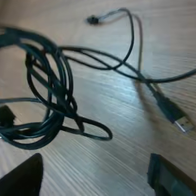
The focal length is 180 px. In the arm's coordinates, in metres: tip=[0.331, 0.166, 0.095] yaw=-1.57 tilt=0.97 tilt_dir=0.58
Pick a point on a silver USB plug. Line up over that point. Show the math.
Silver USB plug: pixel (181, 121)
Going straight down, the gripper lands at: (166, 161)
Gap right in the picture ≈ 0.019 m
Gap up in the picture ≈ 0.038 m
Picture right, in the arm's axes = (cos(yaw), sin(yaw)) = (cos(-1.57), sin(-1.57)) = (0.001, -1.000)
Picture up, in the arm's axes = (-sin(yaw), cos(yaw)) = (1.000, 0.001)
Move = gap right × picture right + gap up × picture up = 0.019 × (0.001, -1.000) + 0.038 × (1.000, 0.001) = (0.038, -0.019) m
Target = tip + move = (0.331, 0.166) + (0.038, -0.019) = (0.369, 0.147) m
Length of the move = √(0.038² + (-0.019)²) = 0.042 m
Lined up before the move (within 0.02 m)? 0.042 ≥ 0.02, so no
